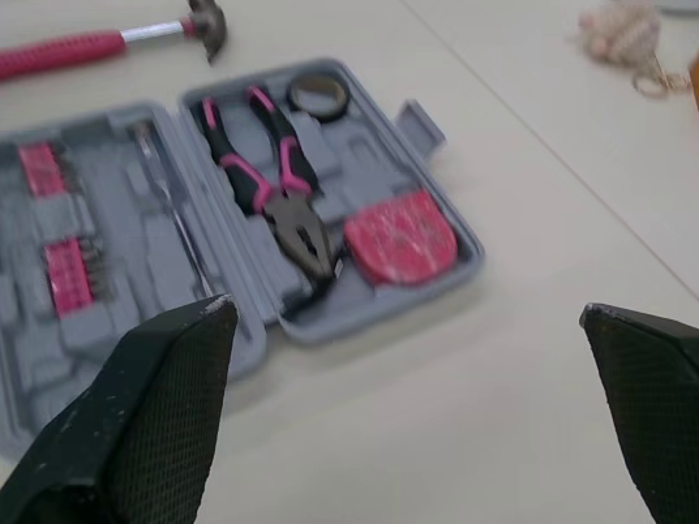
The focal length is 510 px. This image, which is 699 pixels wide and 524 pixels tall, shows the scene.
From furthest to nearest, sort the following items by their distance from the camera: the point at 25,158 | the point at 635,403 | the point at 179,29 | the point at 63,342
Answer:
the point at 179,29
the point at 25,158
the point at 63,342
the point at 635,403

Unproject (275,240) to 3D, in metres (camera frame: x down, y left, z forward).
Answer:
(-0.012, 0.041, 0.286)

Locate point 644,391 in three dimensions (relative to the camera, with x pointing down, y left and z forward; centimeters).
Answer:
(2.1, -4.7, 7.7)

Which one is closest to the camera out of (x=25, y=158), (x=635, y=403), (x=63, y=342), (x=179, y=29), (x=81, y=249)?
(x=635, y=403)

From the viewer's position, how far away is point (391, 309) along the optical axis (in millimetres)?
263

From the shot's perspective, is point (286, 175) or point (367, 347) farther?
point (286, 175)

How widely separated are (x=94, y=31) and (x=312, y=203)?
9.65 inches

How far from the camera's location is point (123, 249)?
0.922 feet

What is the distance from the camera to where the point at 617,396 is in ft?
0.29

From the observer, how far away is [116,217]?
29.4cm

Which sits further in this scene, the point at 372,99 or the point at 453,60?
the point at 453,60

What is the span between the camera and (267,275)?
10.52 inches

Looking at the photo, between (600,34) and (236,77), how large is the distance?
0.980ft

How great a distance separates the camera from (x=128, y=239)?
285 millimetres

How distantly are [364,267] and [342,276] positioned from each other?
0.01 metres

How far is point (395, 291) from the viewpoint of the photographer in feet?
0.88

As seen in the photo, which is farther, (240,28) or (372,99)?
(240,28)

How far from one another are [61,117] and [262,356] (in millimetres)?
230

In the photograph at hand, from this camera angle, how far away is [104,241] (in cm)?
28.4

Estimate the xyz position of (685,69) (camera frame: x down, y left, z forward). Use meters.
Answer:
(-0.167, -0.290, 0.425)

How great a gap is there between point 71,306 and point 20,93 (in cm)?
19.6

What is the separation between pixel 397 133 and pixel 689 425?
0.28m

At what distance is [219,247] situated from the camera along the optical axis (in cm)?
27.2
